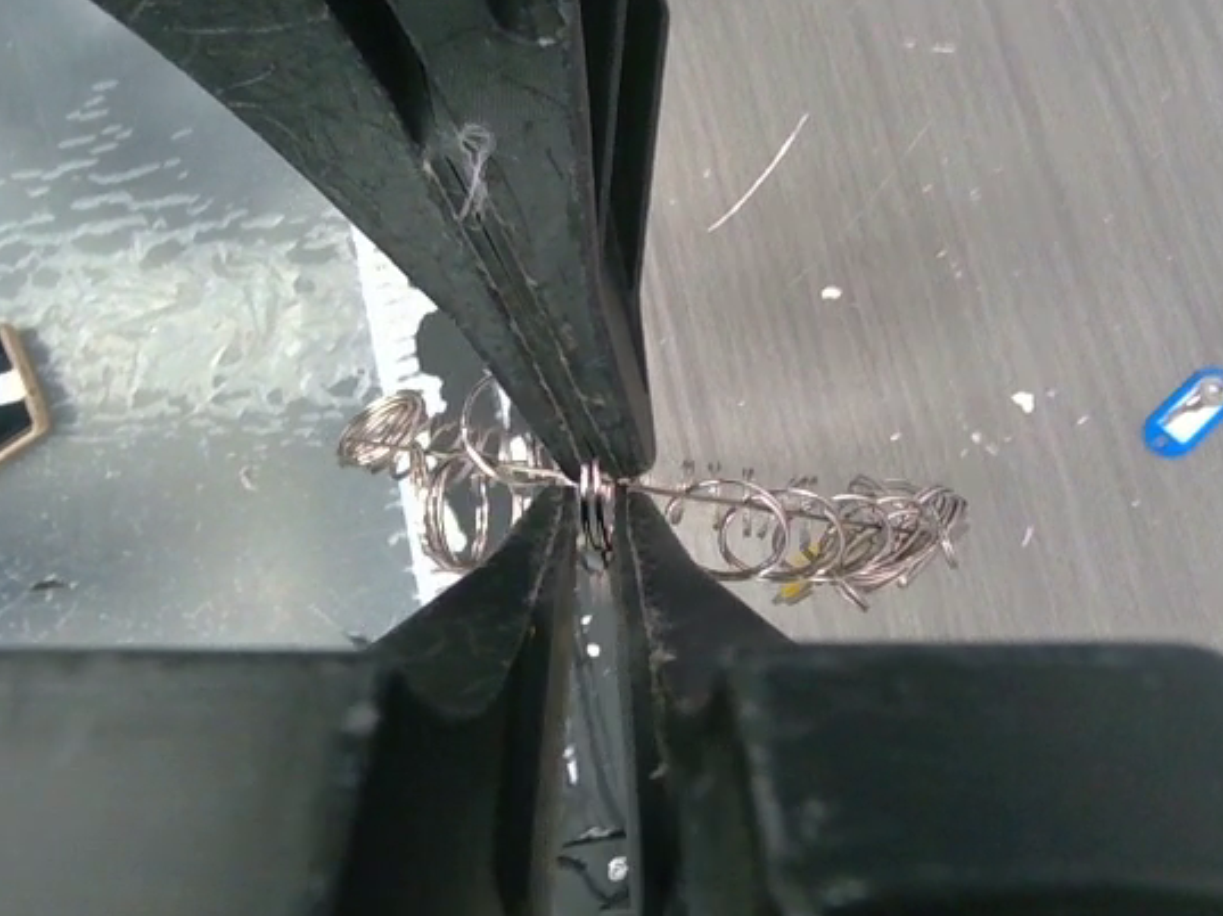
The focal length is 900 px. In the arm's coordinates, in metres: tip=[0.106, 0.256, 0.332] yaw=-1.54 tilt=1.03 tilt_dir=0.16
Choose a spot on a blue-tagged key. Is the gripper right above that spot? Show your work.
Blue-tagged key: at (1212, 393)
Where the gripper would land: (591, 504)
Gap right in the image ≈ 0.224 m
Gap up in the image ≈ 0.056 m
Image right, in the arm's axes = (cos(yaw), sin(yaw)) = (cos(-1.54), sin(-1.54)) = (0.031, -1.000)
Image up, in the arm's axes = (-sin(yaw), cos(yaw)) = (1.000, 0.031)
Move = gap right × image right + gap up × image up = 0.224 × (0.031, -1.000) + 0.056 × (1.000, 0.031) = (0.063, -0.222) m
Target = tip + move = (0.106, 0.256) + (0.063, -0.222) = (0.169, 0.034) m
Distance to move = √(0.063² + (-0.222)²) = 0.231 m
Lined up (within 0.02 m)? 0.231 ≥ 0.02, so no
